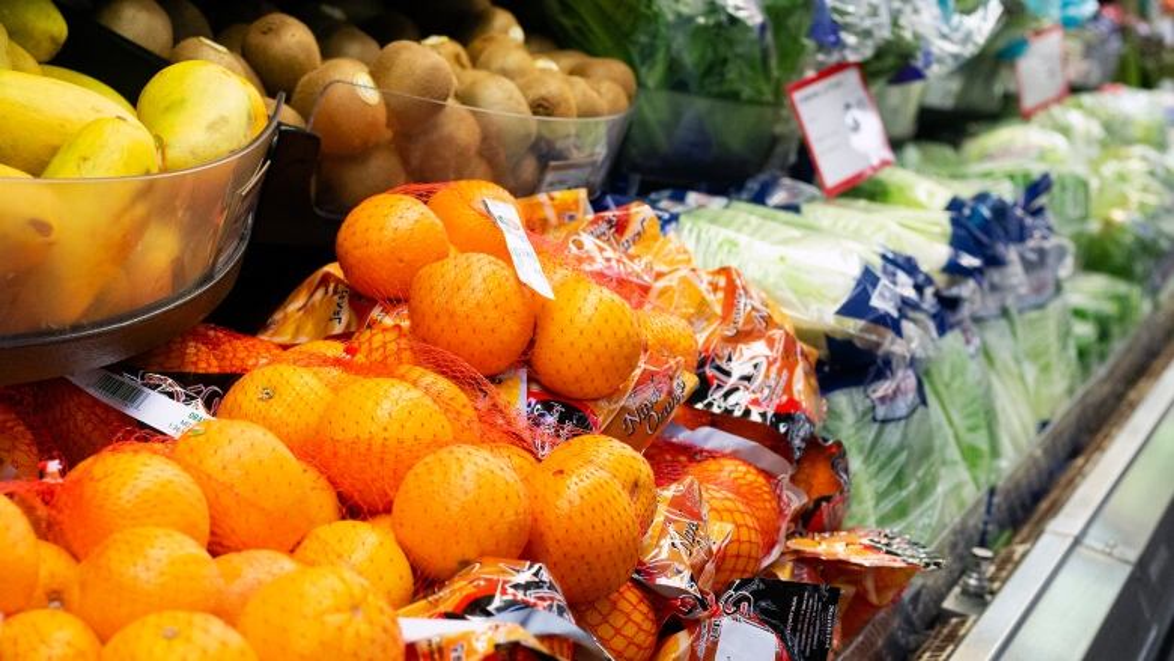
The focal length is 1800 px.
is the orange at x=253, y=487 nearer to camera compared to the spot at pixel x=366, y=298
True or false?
true
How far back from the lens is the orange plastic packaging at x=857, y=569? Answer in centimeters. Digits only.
113.6
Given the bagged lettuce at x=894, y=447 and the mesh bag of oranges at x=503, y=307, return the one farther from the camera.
bagged lettuce
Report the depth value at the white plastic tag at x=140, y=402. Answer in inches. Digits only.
38.0
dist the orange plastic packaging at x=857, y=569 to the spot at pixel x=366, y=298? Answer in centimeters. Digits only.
35.2
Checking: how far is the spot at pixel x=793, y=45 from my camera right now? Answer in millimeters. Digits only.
1618
